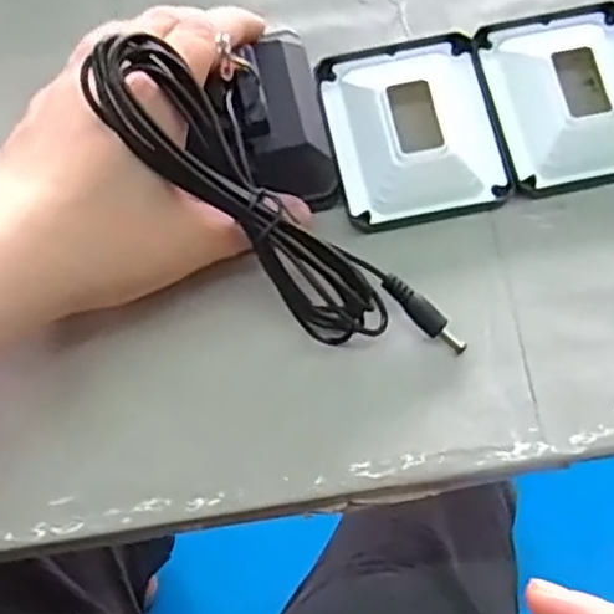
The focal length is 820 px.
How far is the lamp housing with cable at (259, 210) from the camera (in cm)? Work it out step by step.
Edges: (145, 33), (458, 353)
True span ≈ 15.9 cm
Span in the image = √((458 - 145)² + (353 - 33)²) = 448 px
Depth = focal length × true span / span in the image = 820 × 15.9 / 448 = 29.1 cm
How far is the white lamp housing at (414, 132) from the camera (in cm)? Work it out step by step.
Edges: (395, 45), (433, 219)
True span ≈ 7.3 cm
Span in the image = √((433 - 395)² + (219 - 45)²) = 178 px
Depth = focal length × true span / span in the image = 820 × 7.3 / 178 = 33.6 cm
